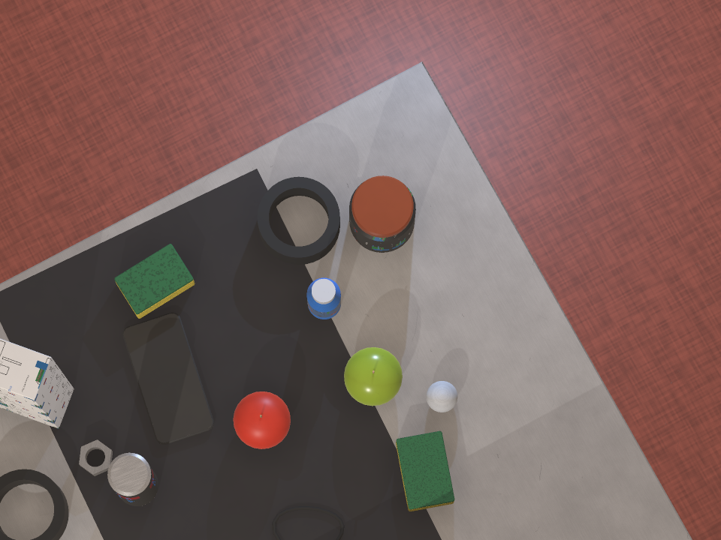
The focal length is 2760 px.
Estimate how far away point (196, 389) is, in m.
3.498
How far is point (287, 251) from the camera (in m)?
3.490
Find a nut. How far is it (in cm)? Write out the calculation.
Location: (85, 452)
Opposite edges: (81, 447), (108, 467)
Span in the image = sqrt((108 - 81)^2 + (467 - 447)^2) = 34 px
True span ≈ 4.2 cm
Distance = focal length * true span / span in the image = 2760 * 4.2 / 34 = 340.9 cm
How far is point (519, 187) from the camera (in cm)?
436.2
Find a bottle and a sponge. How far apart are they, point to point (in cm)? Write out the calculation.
Bottle: pixel (324, 298), depth ≈ 343.6 cm
Sponge: pixel (425, 471), depth ≈ 345.4 cm
Offset in the image plane ≈ 25.1 cm
Depth offset = 345.4 - 343.6 = 1.8 cm
Straight-line distance = sqrt(offset in the image plane^2 + depth offset^2) = sqrt(25.1^2 + 1.8^2) = 25.2 cm
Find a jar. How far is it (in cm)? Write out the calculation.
Location: (381, 214)
Opposite edges: (349, 214), (414, 214)
Span in the image = 414 - 349 = 65 px
True span ≈ 8.2 cm
Distance = focal length * true span / span in the image = 2760 * 8.2 / 65 = 348.2 cm
